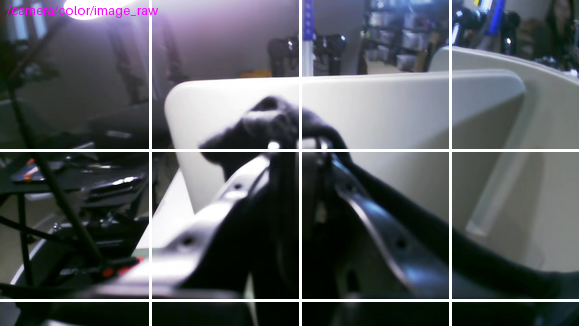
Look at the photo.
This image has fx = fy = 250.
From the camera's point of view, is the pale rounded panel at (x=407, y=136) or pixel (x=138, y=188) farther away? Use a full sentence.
Checking pixel (x=138, y=188) against the pale rounded panel at (x=407, y=136), the farther from the camera turns out to be pixel (x=138, y=188).
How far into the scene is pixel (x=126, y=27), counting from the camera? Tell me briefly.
Pixel (x=126, y=27) lies at roughly 114.4cm from the camera.
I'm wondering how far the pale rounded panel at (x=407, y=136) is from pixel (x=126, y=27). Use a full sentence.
Between pixel (x=126, y=27) and the pale rounded panel at (x=407, y=136), the distance is 133.8cm.
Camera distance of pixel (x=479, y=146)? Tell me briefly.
Pixel (x=479, y=146) is at a depth of 56.4cm.
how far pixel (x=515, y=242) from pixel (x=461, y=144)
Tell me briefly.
Measured point to point, pixel (x=515, y=242) and pixel (x=461, y=144) are 31.6cm apart.
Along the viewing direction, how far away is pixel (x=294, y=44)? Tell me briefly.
From the viewpoint of this photo, pixel (x=294, y=44) is 124.5cm away.
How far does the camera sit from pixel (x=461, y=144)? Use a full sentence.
As far as I can tell, pixel (x=461, y=144) is 55.6cm from the camera.
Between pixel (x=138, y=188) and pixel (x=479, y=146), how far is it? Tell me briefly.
Straight-line distance, pixel (x=479, y=146) to pixel (x=138, y=188): 96.7cm.
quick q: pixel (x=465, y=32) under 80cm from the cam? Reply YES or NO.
NO
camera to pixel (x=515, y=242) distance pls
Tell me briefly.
From the lens, pixel (x=515, y=242) is about 62.3cm away.
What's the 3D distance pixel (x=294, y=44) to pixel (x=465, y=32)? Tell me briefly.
The distance separating pixel (x=294, y=44) and pixel (x=465, y=32) is roughly 99.0cm.
